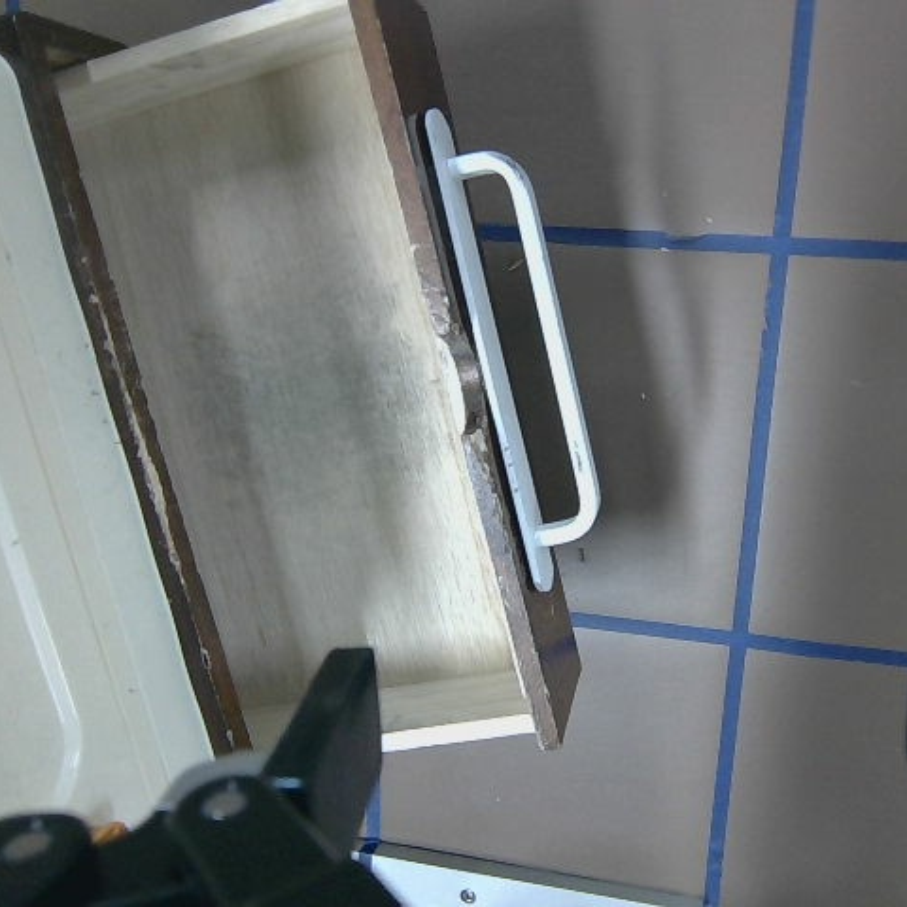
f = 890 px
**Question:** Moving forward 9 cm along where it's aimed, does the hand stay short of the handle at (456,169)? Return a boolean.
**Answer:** true

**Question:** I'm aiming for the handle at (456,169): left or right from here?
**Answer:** left

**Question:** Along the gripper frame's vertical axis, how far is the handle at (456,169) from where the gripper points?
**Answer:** 10.8 cm up

